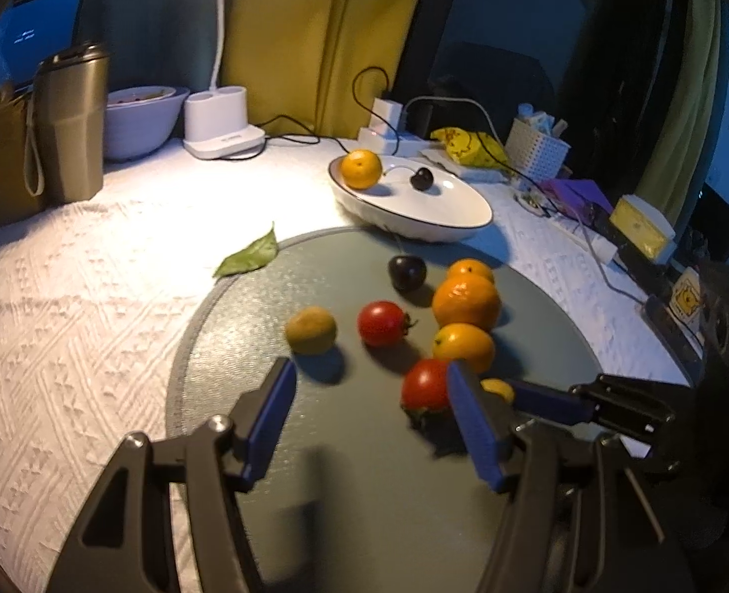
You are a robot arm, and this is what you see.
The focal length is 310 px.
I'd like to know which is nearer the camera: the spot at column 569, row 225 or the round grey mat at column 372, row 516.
I'd say the round grey mat at column 372, row 516.
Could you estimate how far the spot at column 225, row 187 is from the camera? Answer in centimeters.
The depth is 27.8 centimeters.
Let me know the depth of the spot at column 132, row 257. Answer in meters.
Somewhere near 0.181 meters.
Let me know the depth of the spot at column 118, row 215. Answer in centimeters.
Its depth is about 20.6 centimeters.
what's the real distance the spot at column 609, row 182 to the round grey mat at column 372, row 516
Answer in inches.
Estimated: 46.7 inches.
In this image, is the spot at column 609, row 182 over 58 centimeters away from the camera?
yep
